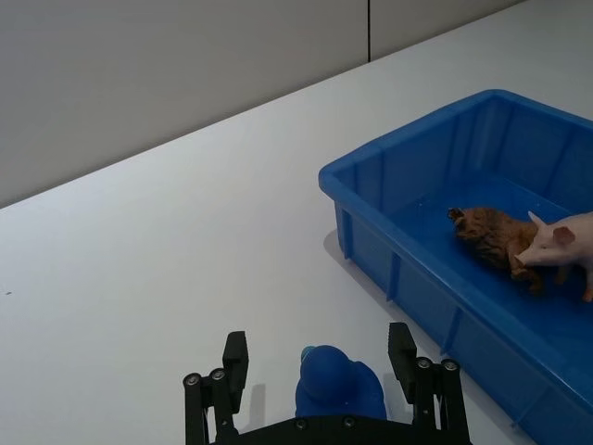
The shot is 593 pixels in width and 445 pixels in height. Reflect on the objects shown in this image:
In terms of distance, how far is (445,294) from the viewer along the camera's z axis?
160 mm

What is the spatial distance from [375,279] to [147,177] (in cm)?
25.8

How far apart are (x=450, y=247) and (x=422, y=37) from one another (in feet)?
1.471

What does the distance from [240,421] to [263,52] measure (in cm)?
39.9

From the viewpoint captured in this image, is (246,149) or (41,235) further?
(246,149)

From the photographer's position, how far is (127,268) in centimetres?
28.6

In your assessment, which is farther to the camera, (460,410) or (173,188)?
(173,188)

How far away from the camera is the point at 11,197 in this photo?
374 mm

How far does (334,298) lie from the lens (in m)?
0.244

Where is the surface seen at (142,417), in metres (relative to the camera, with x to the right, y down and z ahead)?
(-0.087, 0.113, 0.203)

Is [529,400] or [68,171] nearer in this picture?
[529,400]

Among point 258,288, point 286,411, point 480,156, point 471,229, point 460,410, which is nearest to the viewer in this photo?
point 460,410

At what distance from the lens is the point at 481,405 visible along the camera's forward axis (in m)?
0.182

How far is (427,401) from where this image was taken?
0.143 metres

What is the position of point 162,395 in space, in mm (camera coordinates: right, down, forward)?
(-79, 104, 211)

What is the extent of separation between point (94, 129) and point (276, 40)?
0.234 metres

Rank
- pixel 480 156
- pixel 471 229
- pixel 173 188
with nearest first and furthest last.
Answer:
pixel 471 229
pixel 480 156
pixel 173 188

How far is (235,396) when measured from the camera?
154mm

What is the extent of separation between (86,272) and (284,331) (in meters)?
0.172

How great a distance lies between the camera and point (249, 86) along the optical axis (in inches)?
18.03

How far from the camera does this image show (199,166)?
381 millimetres

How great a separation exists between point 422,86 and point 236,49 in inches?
9.13

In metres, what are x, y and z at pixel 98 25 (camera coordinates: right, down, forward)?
(-0.188, -0.180, 0.341)
